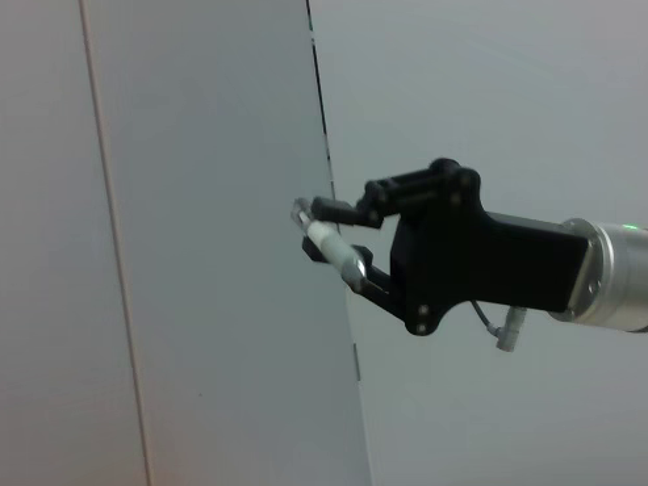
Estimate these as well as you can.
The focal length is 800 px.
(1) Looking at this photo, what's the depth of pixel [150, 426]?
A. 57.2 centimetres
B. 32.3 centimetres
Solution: A.
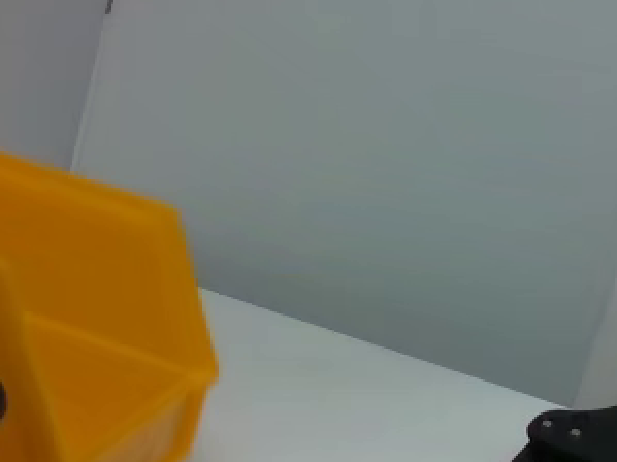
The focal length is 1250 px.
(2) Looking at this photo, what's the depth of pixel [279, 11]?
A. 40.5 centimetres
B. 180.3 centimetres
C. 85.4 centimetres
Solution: C.
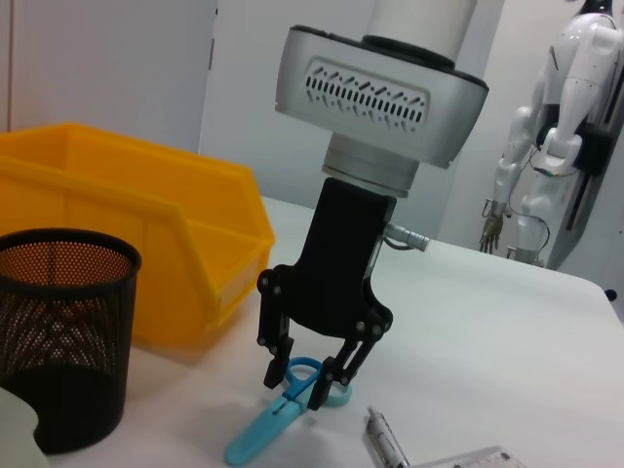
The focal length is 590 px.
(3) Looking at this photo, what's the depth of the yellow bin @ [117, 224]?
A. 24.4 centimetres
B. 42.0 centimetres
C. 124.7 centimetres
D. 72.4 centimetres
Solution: B.
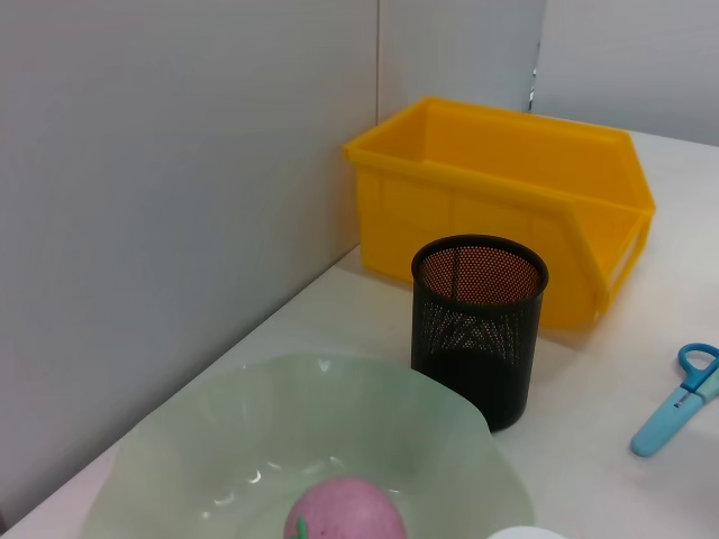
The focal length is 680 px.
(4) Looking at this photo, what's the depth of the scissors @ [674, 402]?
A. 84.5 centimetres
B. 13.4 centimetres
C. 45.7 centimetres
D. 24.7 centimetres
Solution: C.
